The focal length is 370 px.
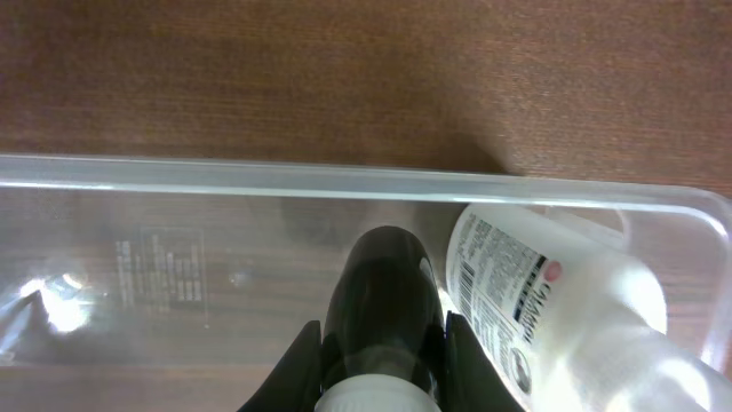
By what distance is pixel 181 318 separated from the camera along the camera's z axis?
0.198 metres

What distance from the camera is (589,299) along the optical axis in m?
0.100

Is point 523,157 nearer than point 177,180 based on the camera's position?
No

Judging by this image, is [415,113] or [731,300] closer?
[731,300]

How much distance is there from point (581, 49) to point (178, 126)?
0.656 feet

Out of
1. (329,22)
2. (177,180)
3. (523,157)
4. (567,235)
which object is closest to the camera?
(177,180)

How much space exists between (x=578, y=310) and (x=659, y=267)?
0.521ft

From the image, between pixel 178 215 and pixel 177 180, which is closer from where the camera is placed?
pixel 177 180

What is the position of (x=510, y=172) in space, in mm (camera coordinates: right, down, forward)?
(77, -17, 193)

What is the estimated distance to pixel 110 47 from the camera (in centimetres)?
16.7

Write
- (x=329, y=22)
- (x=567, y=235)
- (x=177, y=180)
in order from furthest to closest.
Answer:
(x=329, y=22)
(x=567, y=235)
(x=177, y=180)

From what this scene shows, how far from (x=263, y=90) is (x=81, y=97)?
0.084 meters

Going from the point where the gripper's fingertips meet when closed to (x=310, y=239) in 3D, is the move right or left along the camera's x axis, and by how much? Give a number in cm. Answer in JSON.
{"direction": "left", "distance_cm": 2.7}

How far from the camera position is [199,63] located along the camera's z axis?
171 millimetres

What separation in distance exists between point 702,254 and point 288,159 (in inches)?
9.45

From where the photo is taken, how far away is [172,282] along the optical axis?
0.192 m

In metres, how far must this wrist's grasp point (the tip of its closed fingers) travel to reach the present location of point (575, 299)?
0.060

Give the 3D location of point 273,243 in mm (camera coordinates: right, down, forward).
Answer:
(-46, 20, 192)

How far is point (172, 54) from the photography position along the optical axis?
0.555 ft

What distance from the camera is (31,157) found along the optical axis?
0.174 metres

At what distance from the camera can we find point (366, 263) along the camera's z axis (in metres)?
0.100

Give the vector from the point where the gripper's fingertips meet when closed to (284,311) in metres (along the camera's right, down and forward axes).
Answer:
(-0.042, 0.023, 0.106)

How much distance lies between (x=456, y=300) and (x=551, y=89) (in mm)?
115

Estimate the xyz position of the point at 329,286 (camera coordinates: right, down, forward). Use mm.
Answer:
(-18, 44, 200)

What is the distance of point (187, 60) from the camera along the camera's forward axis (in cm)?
17.0

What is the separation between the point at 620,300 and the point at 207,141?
0.571 ft

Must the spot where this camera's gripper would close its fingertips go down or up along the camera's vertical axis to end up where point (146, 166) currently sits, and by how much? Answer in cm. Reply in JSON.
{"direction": "up", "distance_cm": 4.4}
